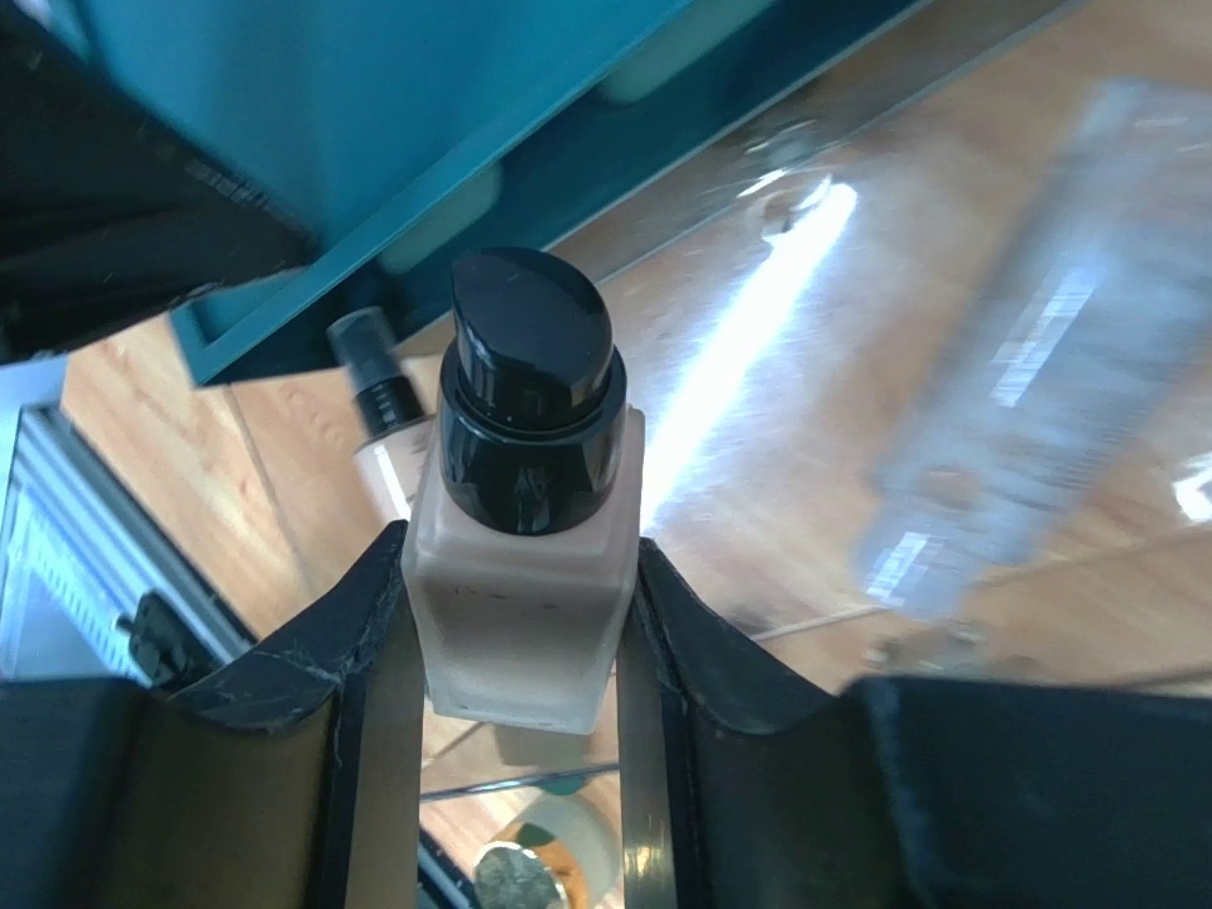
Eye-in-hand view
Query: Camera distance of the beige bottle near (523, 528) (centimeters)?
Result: 10.6 cm
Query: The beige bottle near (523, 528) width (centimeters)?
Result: 3.0 cm
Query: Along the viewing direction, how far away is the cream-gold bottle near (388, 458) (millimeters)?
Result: 277 mm
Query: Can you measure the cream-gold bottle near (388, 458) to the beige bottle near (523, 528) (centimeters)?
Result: 17.7 cm
